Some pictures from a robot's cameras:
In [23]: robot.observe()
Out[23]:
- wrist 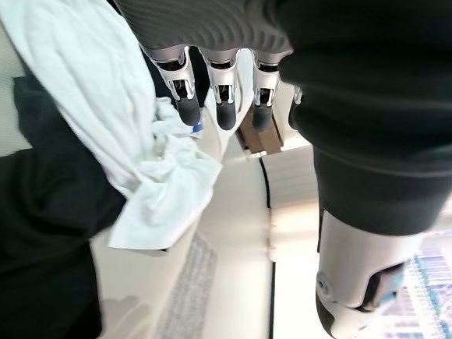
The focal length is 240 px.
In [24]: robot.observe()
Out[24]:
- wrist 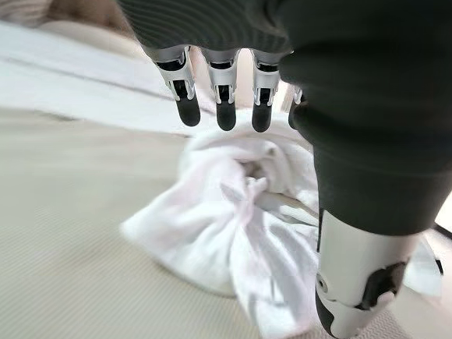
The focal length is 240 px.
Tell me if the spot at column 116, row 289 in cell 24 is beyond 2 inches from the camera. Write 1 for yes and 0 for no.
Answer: 1
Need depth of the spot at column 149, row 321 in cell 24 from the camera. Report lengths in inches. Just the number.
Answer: 4.5
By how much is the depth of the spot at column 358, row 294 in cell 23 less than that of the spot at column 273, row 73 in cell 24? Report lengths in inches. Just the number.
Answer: 2.7
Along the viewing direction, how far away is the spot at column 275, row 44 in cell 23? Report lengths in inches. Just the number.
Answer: 2.9
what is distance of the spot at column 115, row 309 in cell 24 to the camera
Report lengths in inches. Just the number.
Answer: 4.6
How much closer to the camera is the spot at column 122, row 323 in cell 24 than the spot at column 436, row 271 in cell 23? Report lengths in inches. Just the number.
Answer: 62.2
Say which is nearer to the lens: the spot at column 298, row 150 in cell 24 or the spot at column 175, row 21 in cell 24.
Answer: spot at column 175, row 21 in cell 24
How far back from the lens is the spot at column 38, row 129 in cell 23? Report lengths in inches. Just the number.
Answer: 9.9
